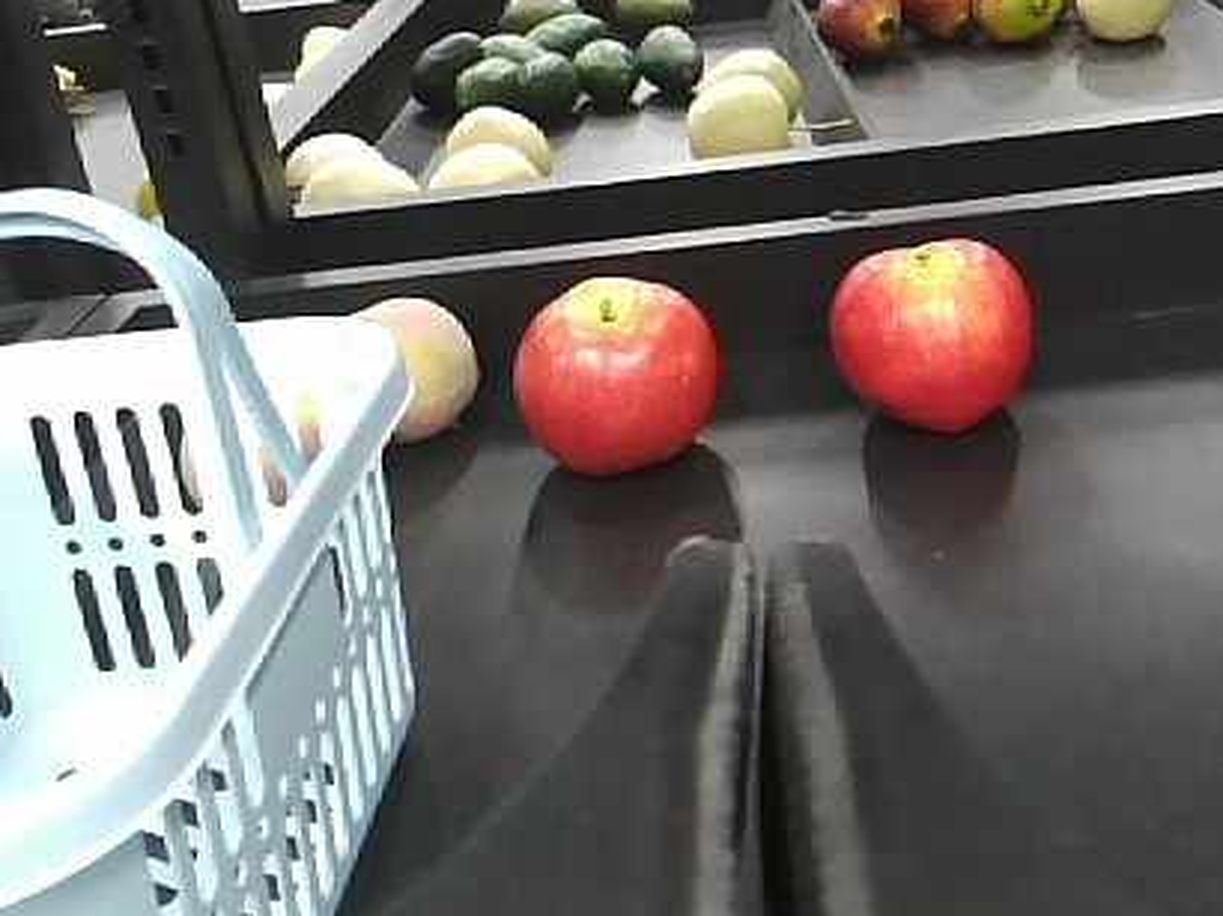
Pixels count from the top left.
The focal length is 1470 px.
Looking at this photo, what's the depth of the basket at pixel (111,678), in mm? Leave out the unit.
585
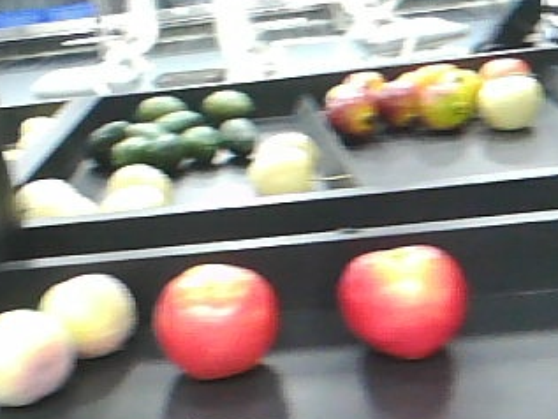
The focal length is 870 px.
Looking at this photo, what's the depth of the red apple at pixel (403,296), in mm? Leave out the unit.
687
